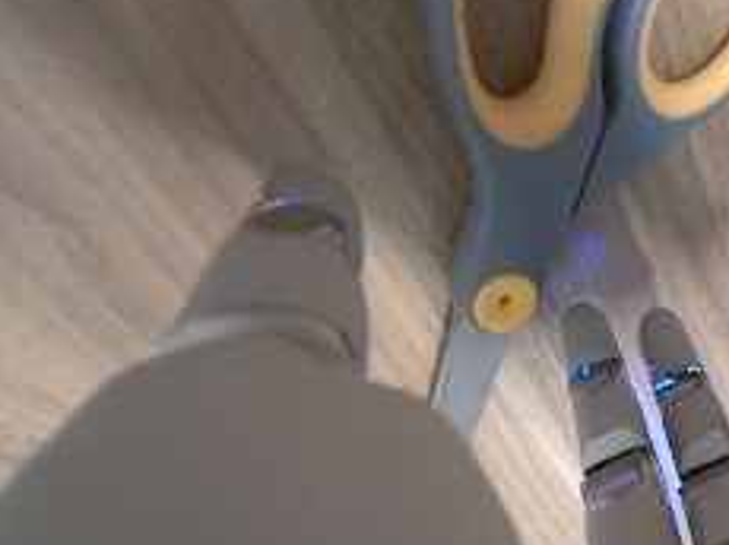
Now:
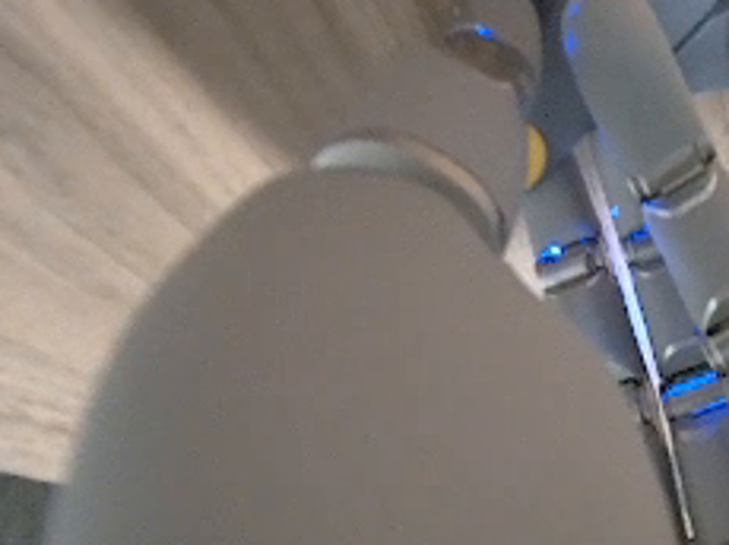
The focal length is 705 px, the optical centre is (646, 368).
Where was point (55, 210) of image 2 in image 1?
[96, 289]
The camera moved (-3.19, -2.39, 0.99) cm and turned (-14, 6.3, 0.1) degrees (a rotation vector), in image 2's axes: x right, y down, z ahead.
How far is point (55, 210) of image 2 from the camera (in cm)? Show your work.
In image 1: (96, 289)
Lens distortion: small, but non-square pixels can throw off triangulation
Depth ≈ 11.2 cm
